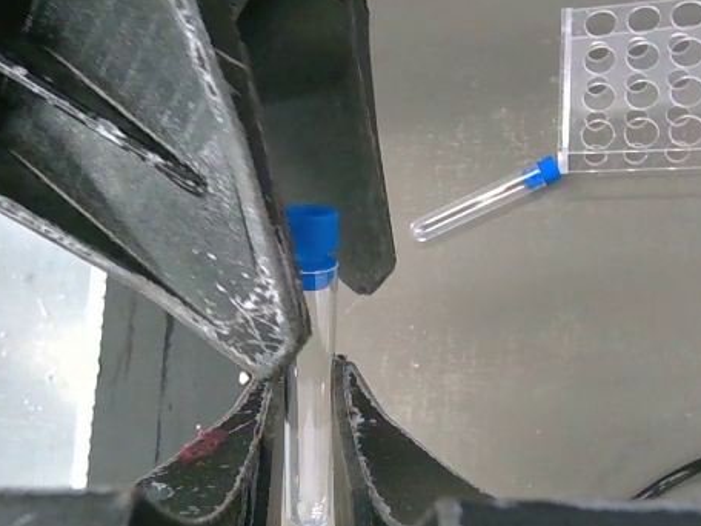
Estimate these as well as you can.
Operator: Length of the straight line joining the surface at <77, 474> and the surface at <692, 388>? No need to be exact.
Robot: The surface at <77, 474> and the surface at <692, 388> are 37 cm apart.
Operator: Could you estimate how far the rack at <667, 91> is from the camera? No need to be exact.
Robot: In camera coordinates, the rack at <667, 91> has a depth of 30 cm.
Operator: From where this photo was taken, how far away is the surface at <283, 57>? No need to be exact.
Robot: The surface at <283, 57> has a depth from the camera of 16 cm.
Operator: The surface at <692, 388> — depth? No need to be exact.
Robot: The estimated depth of the surface at <692, 388> from the camera is 29 cm.
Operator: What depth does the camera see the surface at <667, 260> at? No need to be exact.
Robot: The distance from the camera to the surface at <667, 260> is 30 cm.
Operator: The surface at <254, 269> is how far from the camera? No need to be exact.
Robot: Measured from the camera, the surface at <254, 269> is 10 cm away.
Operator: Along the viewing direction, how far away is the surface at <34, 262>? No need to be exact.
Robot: In camera coordinates, the surface at <34, 262> has a depth of 43 cm.
